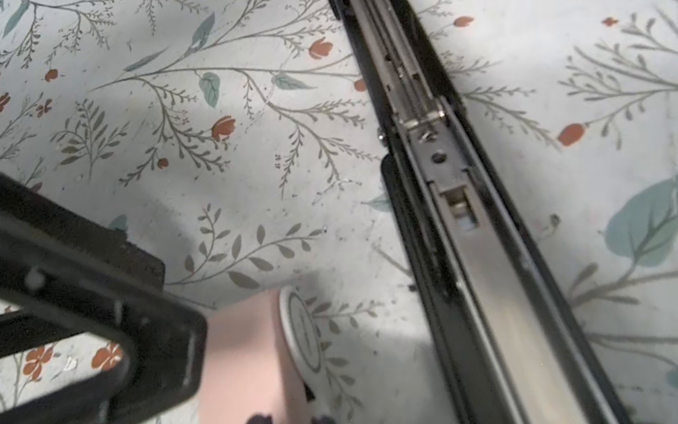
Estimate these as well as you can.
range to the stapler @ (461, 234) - 5 in
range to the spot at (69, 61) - 10 in
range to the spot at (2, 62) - 11 in
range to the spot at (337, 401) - 5 in
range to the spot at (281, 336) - 5 in
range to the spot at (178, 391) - 3 in
